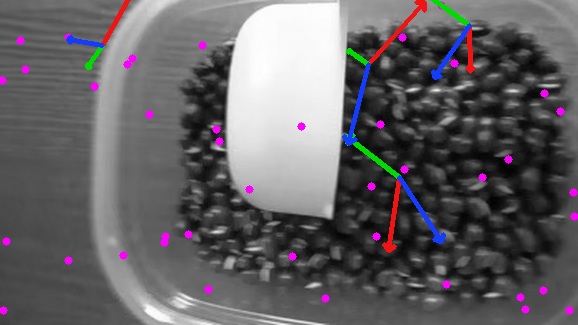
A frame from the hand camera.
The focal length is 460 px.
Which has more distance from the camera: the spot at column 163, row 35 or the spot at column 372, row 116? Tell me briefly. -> Probably the spot at column 163, row 35.
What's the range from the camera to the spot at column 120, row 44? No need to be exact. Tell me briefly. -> It's 25 cm away.
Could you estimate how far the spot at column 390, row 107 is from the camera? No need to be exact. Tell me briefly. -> 15 cm, roughly.
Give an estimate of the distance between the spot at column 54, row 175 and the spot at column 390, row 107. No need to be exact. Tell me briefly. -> My estimate is 20 cm.
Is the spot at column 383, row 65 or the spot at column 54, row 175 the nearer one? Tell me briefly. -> The spot at column 383, row 65.
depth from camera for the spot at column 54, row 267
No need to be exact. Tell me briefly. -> The depth is 27 cm.
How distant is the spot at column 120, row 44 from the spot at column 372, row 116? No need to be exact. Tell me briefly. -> About 16 cm, straight-line.
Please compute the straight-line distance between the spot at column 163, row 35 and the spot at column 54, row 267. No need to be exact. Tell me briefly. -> approx 14 cm
